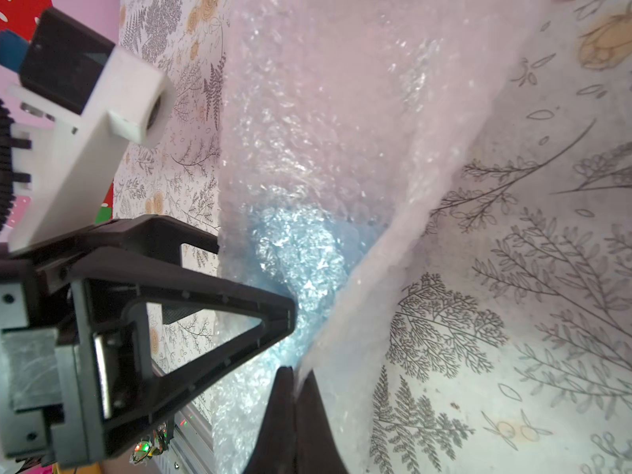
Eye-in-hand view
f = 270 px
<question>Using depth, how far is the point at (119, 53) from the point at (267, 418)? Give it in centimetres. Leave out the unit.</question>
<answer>12.5</answer>
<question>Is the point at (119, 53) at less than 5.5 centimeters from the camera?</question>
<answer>No</answer>
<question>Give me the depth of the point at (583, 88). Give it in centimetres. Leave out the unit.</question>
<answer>12.4</answer>
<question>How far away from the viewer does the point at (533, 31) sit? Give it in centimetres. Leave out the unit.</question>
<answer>13.3</answer>
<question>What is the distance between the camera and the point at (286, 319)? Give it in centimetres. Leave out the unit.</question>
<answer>11.2</answer>
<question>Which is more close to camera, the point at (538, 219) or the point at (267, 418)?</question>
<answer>point at (267, 418)</answer>
